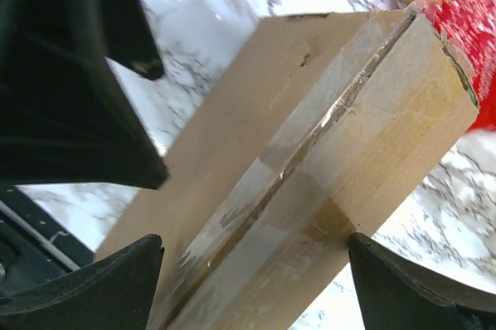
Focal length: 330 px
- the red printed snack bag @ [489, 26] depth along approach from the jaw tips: 0.170 meters
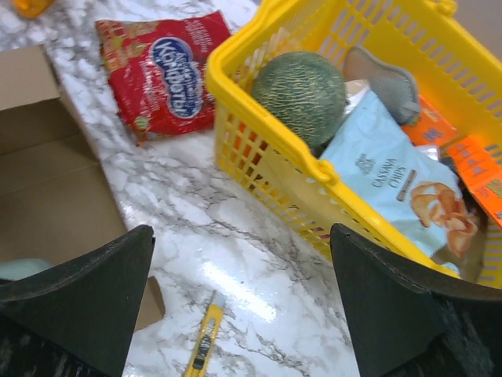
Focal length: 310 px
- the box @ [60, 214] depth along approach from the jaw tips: 0.171 meters
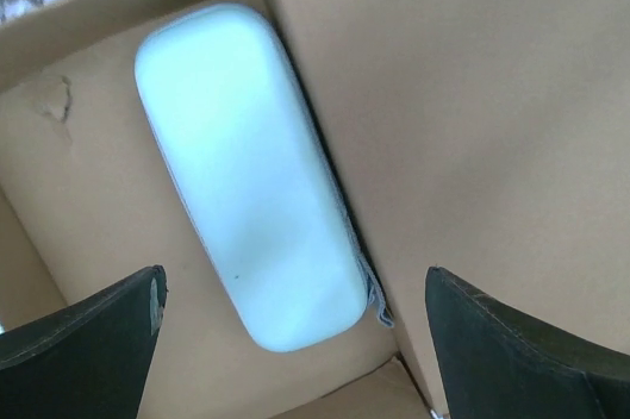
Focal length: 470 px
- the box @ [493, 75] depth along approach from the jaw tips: 0.101 meters
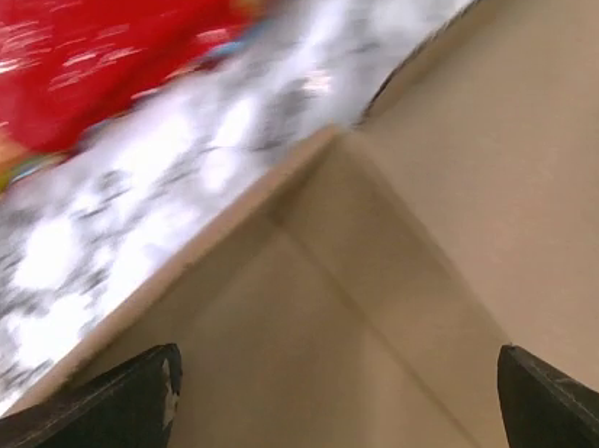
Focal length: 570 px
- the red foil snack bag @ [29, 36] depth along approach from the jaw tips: 0.073 meters
